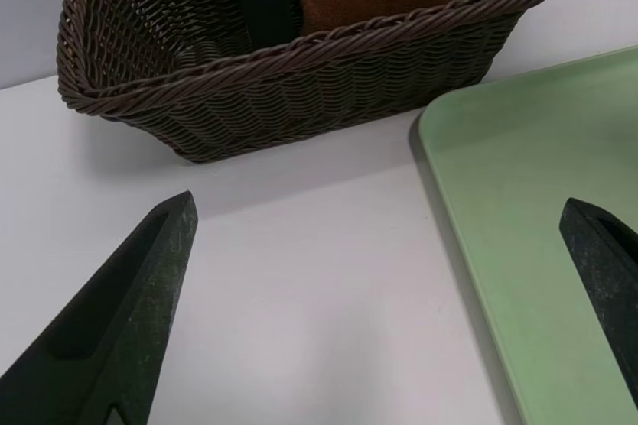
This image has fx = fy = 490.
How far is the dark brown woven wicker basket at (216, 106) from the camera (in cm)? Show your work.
Actual size ≈ 27.4 cm
Edges: (57, 53), (495, 53)
Size in the image = 495 - 57 = 438 px
Distance from the camera = focal length × actual size / size in the image = 490 × 27.4 / 438 = 30.7 cm
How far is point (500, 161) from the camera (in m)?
0.322
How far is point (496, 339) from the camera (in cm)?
25.4
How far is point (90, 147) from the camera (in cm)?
40.0
